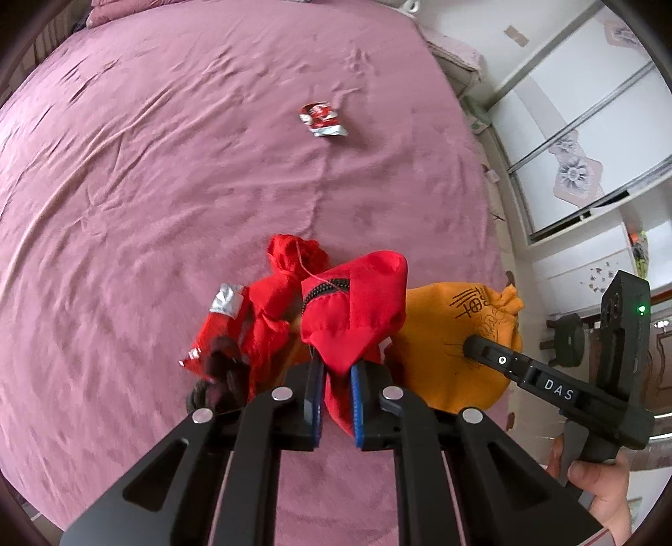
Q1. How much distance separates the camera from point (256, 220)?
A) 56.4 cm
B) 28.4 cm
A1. B)

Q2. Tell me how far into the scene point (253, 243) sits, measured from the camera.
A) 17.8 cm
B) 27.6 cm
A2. B)

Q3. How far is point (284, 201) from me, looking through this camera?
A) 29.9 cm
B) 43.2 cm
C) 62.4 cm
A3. A)

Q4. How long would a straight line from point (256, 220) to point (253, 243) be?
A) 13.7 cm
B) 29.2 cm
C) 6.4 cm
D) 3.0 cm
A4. D)

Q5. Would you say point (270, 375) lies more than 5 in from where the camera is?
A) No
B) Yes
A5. B)

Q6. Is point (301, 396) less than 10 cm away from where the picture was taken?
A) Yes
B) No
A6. A)

